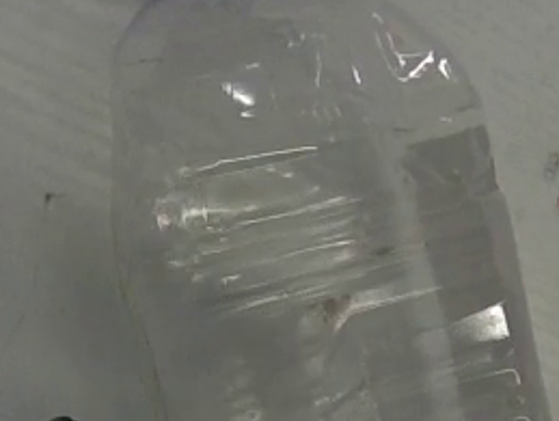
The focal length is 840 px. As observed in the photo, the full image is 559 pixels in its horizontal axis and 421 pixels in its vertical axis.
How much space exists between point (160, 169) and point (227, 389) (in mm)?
41

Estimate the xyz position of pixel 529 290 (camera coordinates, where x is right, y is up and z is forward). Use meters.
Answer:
(0.073, -0.023, 0.240)

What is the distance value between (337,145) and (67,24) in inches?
3.61

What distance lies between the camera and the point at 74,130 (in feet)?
0.725

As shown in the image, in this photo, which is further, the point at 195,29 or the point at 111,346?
the point at 111,346

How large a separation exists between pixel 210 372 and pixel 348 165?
46 millimetres

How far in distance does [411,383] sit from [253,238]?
0.133 ft

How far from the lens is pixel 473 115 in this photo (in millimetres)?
237

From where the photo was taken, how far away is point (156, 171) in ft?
0.512

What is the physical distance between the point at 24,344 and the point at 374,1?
0.419 feet

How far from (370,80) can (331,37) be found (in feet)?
0.036

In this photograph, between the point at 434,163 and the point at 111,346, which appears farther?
the point at 111,346

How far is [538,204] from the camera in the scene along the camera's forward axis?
241mm

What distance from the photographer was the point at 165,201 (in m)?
0.153

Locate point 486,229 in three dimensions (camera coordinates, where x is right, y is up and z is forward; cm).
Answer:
(5.9, -0.5, 23.9)

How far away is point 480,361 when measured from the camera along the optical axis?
16.1 cm

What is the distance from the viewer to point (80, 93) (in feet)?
0.727

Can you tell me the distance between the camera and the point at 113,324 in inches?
8.74

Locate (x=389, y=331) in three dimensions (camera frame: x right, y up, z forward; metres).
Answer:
(0.021, -0.023, 0.157)

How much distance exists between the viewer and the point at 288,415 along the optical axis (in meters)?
0.153
